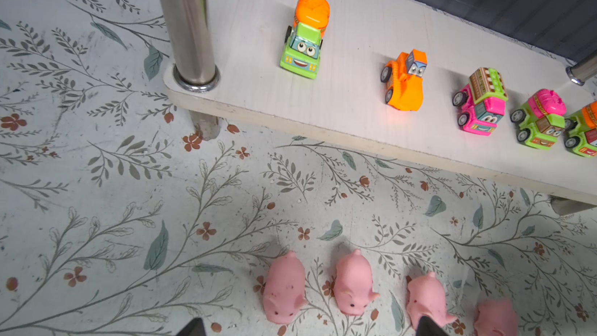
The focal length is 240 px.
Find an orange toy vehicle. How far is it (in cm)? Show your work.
Location: (403, 71)
Endpoints: (399, 109), (405, 53)
Apparent span = sqrt((405 - 399)**2 + (109 - 53)**2) = 56 px
Physical span ~ 4.7 cm
Distance = focal length * physical span / apparent span = 240 * 4.7 / 56 = 20.1 cm
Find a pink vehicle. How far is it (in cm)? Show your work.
Location: (480, 100)
Endpoints: (464, 87), (501, 118)
Apparent span = sqrt((501 - 464)**2 + (118 - 87)**2) = 48 px
Physical span ~ 4.3 cm
Distance = focal length * physical span / apparent span = 240 * 4.3 / 48 = 21.5 cm
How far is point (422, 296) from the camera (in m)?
0.213
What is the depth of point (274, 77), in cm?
19.3
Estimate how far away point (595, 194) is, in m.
0.259
